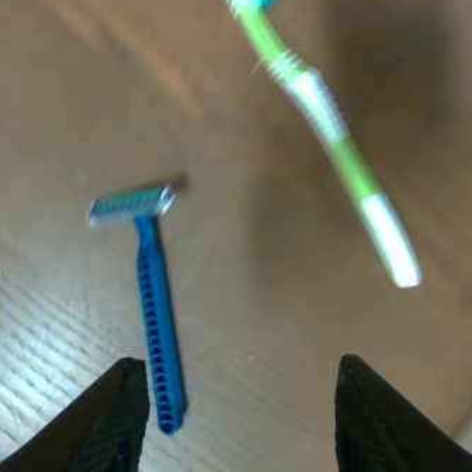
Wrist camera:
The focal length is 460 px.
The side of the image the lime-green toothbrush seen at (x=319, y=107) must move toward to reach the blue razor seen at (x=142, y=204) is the left.
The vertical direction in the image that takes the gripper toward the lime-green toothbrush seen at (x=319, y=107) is up.
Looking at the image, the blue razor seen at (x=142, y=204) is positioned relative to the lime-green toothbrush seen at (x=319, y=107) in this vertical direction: down.
